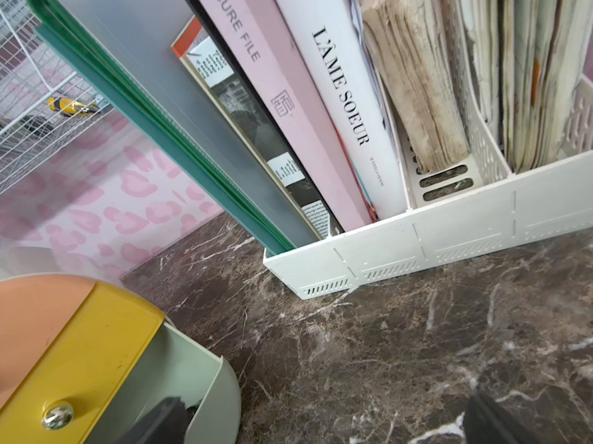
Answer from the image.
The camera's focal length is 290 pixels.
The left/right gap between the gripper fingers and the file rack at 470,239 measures 14.3 centimetres to the right.
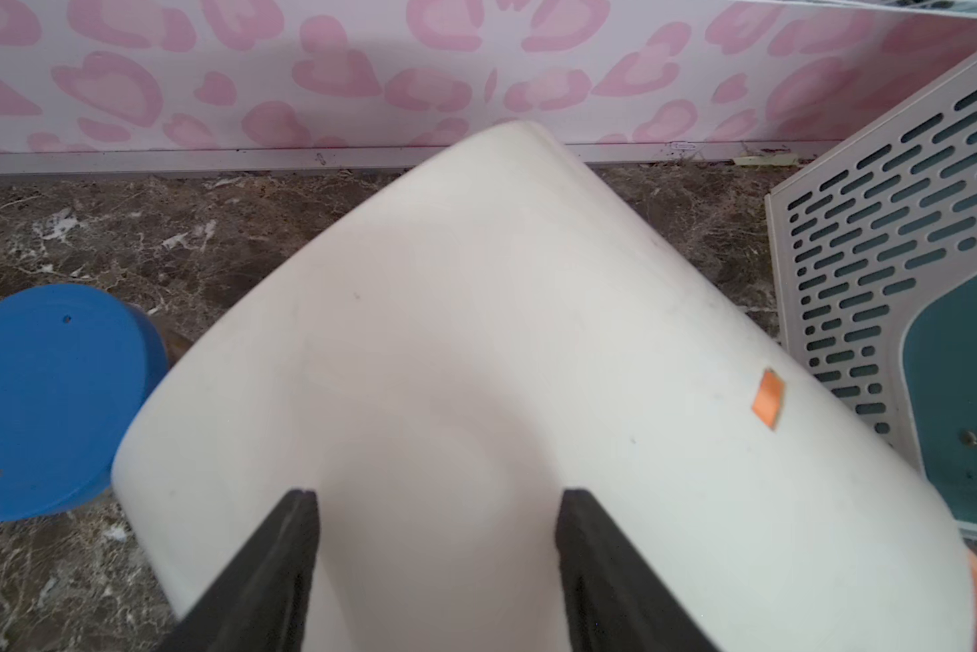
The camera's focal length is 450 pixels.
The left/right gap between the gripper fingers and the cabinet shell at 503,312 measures 1.7 centimetres to the right.
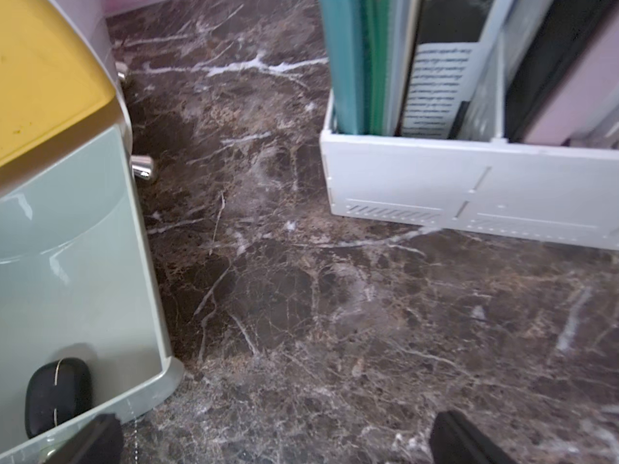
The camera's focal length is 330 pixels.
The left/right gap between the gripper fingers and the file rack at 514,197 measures 13.0 centimetres to the right.
